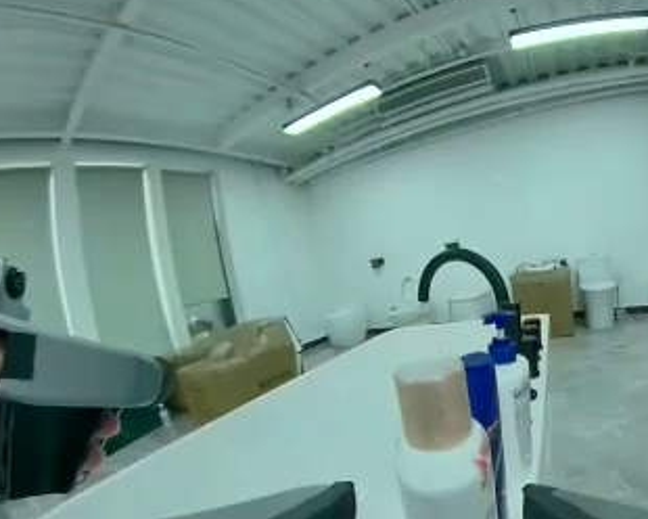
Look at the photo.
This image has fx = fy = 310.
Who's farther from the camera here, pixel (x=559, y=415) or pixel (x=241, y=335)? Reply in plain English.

Pixel (x=241, y=335).

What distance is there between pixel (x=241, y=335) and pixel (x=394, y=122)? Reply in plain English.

They're about 2.71 meters apart.

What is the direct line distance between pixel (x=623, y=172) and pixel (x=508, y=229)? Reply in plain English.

That's roughly 1.43 meters.

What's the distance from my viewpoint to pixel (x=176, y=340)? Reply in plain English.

3.32 meters, roughly.

